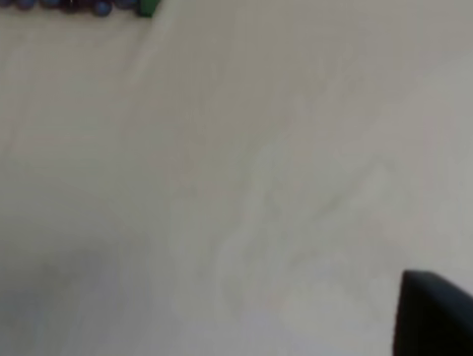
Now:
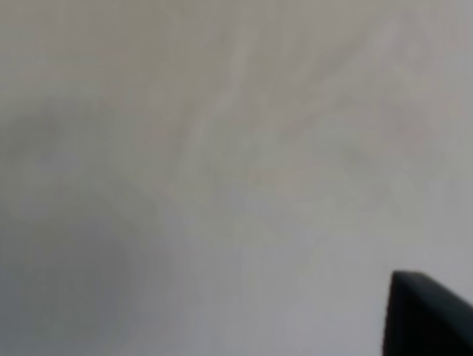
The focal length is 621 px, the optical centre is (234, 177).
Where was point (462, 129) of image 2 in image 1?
[449, 267]
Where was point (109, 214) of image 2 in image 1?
[155, 331]
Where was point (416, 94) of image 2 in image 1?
[411, 235]
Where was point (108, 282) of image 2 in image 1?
out of view
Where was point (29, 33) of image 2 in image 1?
[97, 176]
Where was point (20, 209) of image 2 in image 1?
[84, 325]
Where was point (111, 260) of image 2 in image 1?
out of view
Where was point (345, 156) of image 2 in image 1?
[351, 287]
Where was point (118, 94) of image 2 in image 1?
[166, 228]
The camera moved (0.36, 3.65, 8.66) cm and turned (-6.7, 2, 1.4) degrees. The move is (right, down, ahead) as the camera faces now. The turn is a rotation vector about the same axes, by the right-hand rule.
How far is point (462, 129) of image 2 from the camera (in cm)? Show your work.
In image 1: (449, 267)
Lens distortion: small
Corrected for the turn = (449, 267) rotated by (6.7, -2, -1.4) degrees = (424, 188)
Shift in y = 188 - 129 = 59 px
Pixels from centre = 188 - 177 = 11 px
Depth = (focal length * move down - pixels from centre * move ahead) / shift = (621 * 3.65 - 11 * 8.66) / 59 = (2266.65 - 95.26) / 59 = 2171.39 / 59 = 36.8 cm
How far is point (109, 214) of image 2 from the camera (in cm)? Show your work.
In image 1: (155, 331)
Lens distortion: small
Corrected for the turn = (155, 331) rotated by (6.7, -2, -1.4) degrees = (138, 258)
Shift in y = 258 - 214 = 44 px
Pixels from centre = 258 - 177 = 81 px
Depth = (focal length * move down - pixels from centre * move ahead) / shift = (621 * 3.65 - 81 * 8.66) / 44 = (2266.65 - 701.46) / 44 = 1565.19 / 44 = 35.6 cm
